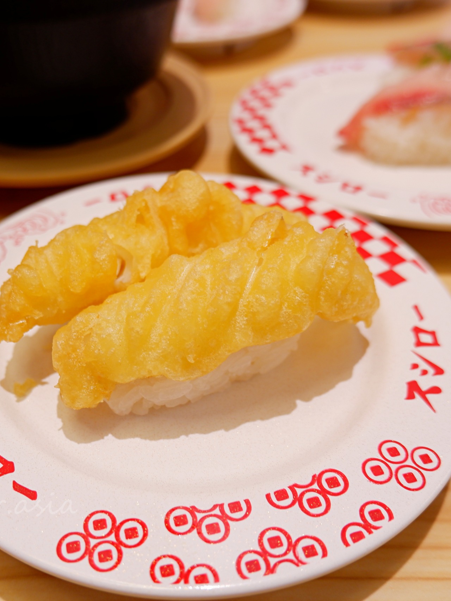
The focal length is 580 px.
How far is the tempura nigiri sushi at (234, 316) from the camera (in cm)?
14.6
